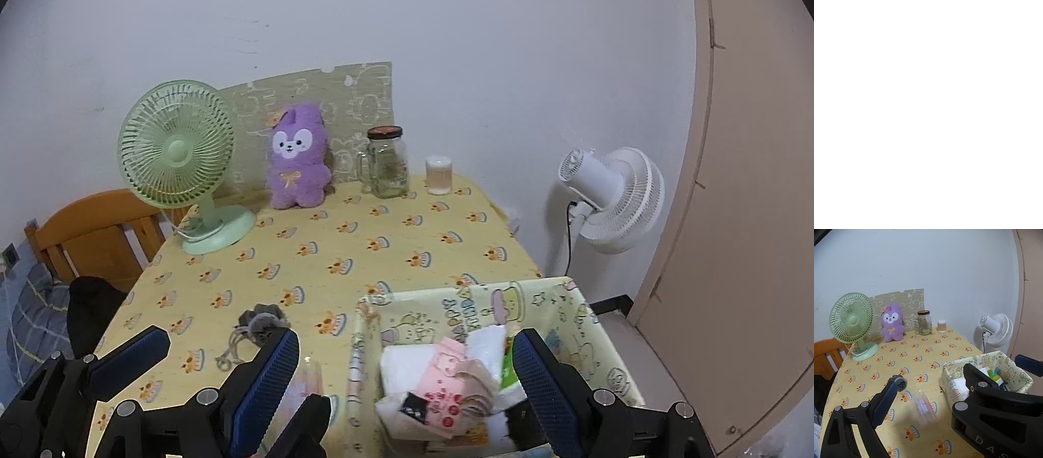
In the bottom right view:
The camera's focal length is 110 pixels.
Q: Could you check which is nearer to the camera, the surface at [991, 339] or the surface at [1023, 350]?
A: surface at [991, 339]
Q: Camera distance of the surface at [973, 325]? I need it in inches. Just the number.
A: 34.0
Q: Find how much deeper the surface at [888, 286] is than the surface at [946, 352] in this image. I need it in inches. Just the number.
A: 3.7
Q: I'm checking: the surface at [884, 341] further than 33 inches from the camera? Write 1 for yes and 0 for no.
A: 0
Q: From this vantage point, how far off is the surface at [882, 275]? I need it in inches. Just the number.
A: 20.7
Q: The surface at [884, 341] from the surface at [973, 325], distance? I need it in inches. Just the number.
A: 27.7
